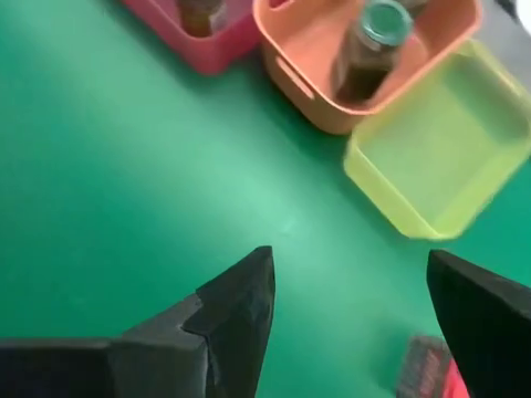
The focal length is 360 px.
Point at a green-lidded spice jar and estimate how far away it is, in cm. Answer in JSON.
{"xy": [378, 32], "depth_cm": 28.3}
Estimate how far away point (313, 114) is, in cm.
34.0
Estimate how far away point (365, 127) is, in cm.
33.0
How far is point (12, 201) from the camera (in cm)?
30.0
